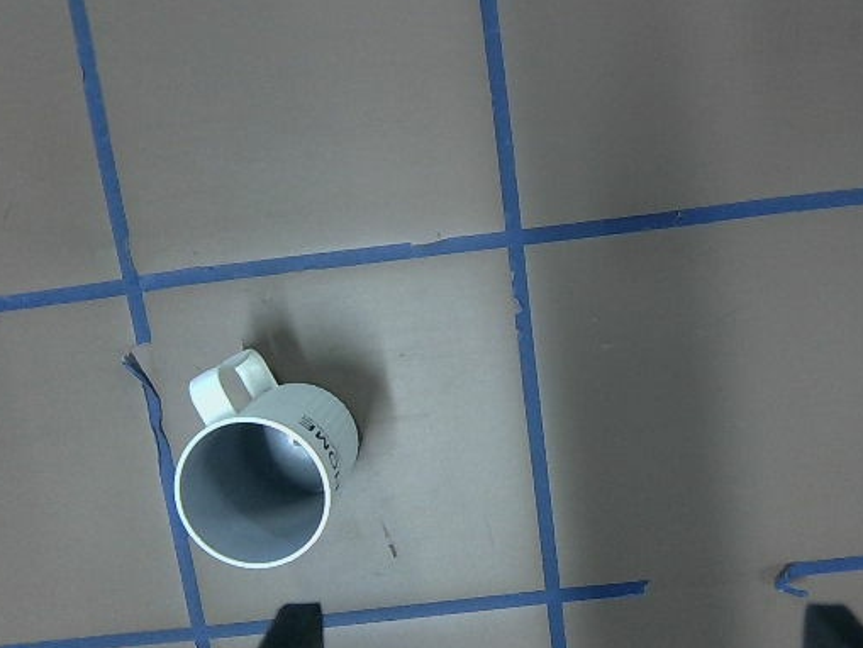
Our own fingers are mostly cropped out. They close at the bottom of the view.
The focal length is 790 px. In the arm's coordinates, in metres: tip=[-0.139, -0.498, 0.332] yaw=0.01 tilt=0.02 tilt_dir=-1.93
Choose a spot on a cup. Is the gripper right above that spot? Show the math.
Cup: at (260, 474)
Spot straight below the gripper: (523, 362)
Error right in the picture ≈ -0.168 m
Error up in the picture ≈ -0.067 m
Picture right, in the arm's axes = (cos(yaw), sin(yaw)) = (cos(0.01), sin(0.01)) = (1.000, 0.010)
Picture up, in the arm's axes = (-sin(yaw), cos(yaw)) = (-0.010, 1.000)
Move = error right × picture right + error up × picture up = -0.168 × (1.000, 0.010) + (-0.067) × (-0.010, 1.000) = (-0.167, -0.069) m
Target = tip + move = (-0.139, -0.498) + (-0.167, -0.069) = (-0.306, -0.567) m
Distance to move = √((-0.167)² + (-0.069)²) = 0.181 m
Lined up (within 0.02 m)? 0.181 ≥ 0.02, so no
